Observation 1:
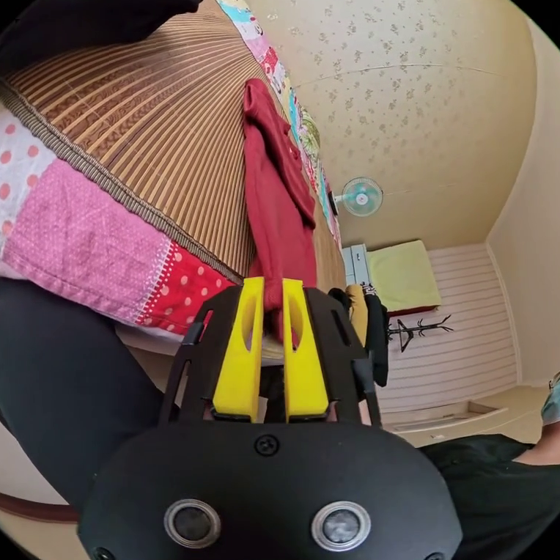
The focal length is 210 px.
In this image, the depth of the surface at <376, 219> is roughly 2.6 m.
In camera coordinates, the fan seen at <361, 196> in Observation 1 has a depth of 1.9 m.
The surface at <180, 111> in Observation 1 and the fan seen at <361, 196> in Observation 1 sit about 2.1 m from each other.
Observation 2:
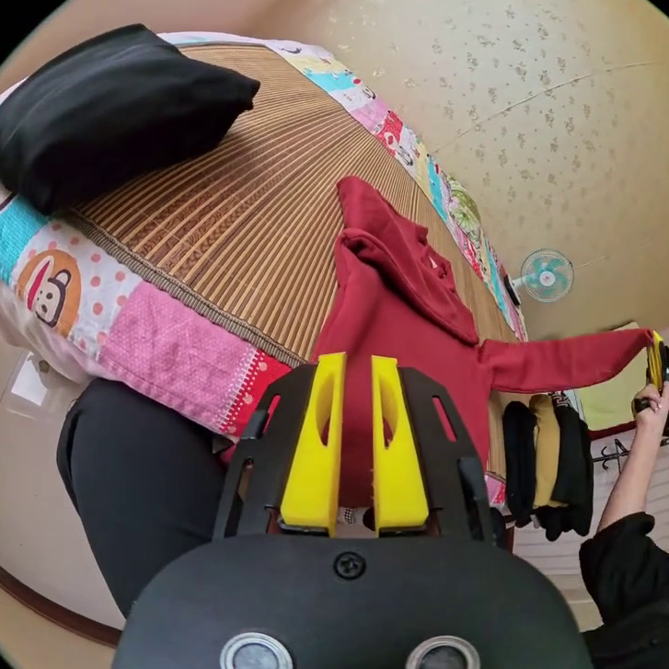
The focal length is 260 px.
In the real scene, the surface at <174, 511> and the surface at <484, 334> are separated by 1.0 m, point to point.
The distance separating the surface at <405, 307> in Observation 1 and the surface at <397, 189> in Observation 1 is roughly 1.6 m.
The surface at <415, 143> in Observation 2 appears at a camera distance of 1.3 m.
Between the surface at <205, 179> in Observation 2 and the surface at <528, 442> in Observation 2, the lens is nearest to the surface at <205, 179> in Observation 2.
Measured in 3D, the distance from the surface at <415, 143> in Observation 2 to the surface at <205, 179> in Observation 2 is 1.6 m.
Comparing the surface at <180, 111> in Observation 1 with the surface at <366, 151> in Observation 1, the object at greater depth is the surface at <366, 151> in Observation 1.
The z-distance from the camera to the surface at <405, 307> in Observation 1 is 2.7 m.
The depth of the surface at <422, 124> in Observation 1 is 1.4 m.
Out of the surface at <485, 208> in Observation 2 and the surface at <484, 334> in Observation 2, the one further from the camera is the surface at <485, 208> in Observation 2.
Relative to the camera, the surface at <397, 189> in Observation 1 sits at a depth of 2.1 m.
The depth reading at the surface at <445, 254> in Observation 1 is 2.9 m.
